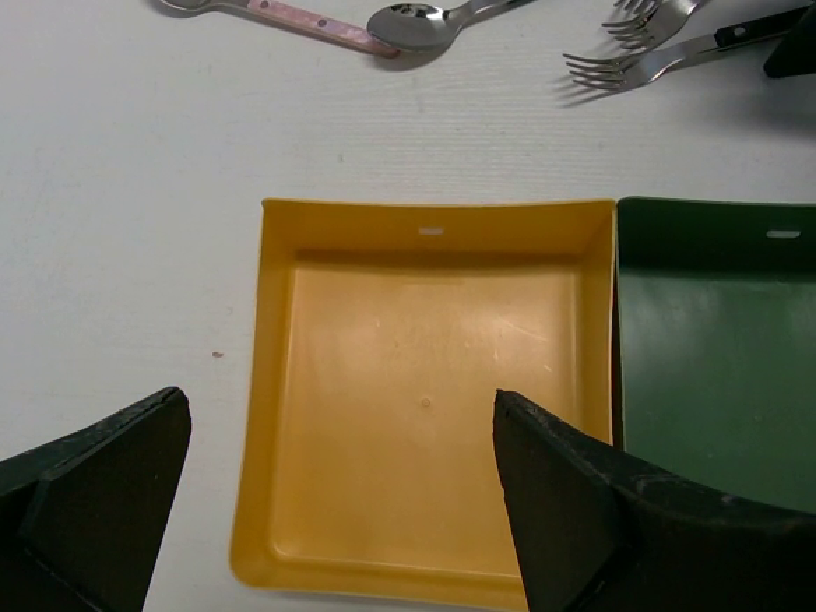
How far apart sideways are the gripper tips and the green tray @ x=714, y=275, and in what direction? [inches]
right 8.3

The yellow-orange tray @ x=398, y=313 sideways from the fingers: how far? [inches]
right 1.1

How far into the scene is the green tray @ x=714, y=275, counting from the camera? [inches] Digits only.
12.5

